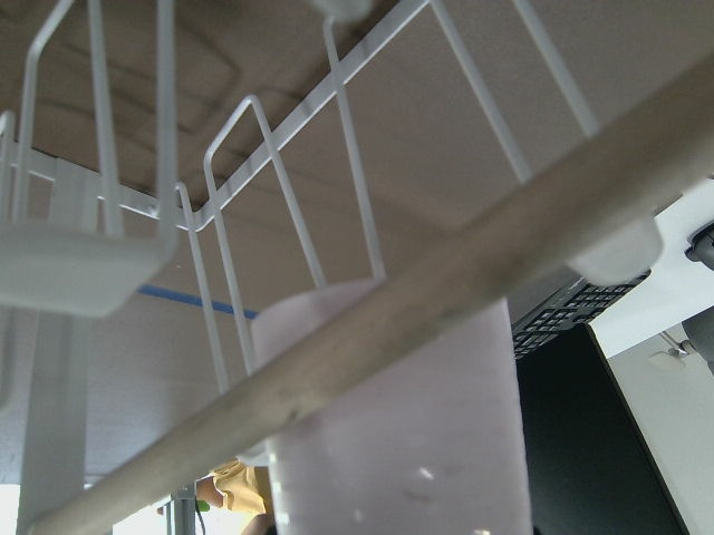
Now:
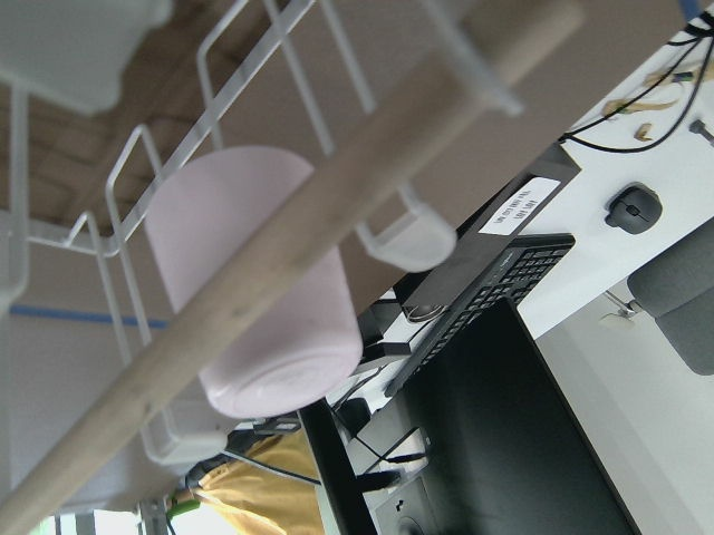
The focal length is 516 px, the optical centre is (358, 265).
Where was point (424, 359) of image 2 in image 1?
hidden
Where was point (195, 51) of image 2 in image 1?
[321, 19]
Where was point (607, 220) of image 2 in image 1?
[688, 253]
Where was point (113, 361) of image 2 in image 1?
[173, 343]
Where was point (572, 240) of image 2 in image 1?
[648, 271]
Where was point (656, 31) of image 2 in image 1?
out of view
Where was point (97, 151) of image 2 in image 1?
[200, 119]
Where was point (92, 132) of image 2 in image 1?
[198, 97]
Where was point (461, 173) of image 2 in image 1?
hidden
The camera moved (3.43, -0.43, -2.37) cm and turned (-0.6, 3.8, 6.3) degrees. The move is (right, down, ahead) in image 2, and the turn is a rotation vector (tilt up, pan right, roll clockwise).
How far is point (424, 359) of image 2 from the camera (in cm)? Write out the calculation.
Same point in image 1: hidden, so can't triangulate
Estimated depth ~ 89.5 cm
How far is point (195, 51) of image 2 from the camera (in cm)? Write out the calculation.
Same point in image 1: (321, 19)
Lens distortion: small
Corrected for the turn = (321, 19) rotated by (0.6, -3.8, -6.3) degrees = (259, 18)
Shift in x = 259 - 195 = 64 px
Pixels from centre = 259 - 358 = -99 px
Depth = (focal length * move right - pixels from centre * move ahead) / shift = (516 * 3.43 - (-99) * (-2.37)) / 64 = (1769.88 - 234.63) / 64 = 1535.25 / 64 = 24.0 cm
